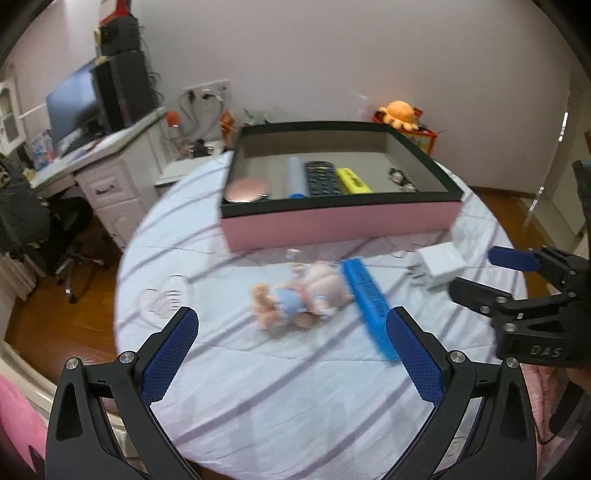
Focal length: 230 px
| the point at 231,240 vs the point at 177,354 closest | The point at 177,354. |
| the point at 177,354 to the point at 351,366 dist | 13 centimetres. |
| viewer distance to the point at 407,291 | 20 centimetres. |
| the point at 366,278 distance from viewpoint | 20 centimetres. |
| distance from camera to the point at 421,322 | 17 centimetres. |
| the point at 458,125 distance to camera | 110 centimetres. |
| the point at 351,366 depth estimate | 15 centimetres. |
